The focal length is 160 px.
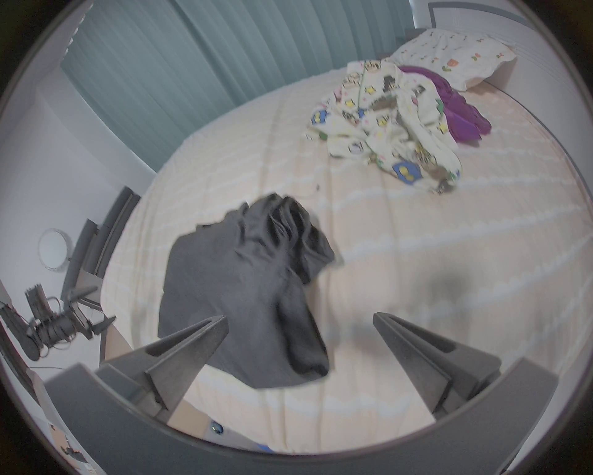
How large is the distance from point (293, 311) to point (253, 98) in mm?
1664

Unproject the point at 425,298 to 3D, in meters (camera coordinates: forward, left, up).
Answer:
(0.129, -0.130, -0.061)

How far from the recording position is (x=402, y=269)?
150 millimetres

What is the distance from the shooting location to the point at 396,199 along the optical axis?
191mm

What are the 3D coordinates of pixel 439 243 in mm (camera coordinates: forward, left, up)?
(146, -164, -7)

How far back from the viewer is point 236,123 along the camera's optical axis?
65.8cm

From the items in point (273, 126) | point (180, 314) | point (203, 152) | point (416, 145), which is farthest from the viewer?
point (203, 152)

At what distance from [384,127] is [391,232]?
0.161 meters

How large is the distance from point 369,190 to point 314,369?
0.223 meters

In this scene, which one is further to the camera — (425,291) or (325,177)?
(325,177)

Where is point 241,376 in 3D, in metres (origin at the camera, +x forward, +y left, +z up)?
(0.144, 0.063, -0.160)

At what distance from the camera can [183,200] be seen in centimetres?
43.6

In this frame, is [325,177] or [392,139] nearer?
[392,139]

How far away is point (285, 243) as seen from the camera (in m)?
0.184

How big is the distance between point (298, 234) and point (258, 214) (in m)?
0.072

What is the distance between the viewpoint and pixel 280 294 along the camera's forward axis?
0.160 meters

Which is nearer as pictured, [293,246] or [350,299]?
[350,299]

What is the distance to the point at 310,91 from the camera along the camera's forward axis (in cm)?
53.5

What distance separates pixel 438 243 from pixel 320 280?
14.5 cm

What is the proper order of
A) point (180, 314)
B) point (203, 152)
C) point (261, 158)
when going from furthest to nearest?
1. point (203, 152)
2. point (261, 158)
3. point (180, 314)

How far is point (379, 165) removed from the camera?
21.2 centimetres

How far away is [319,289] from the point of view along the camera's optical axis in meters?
0.173

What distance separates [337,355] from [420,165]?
0.257 m
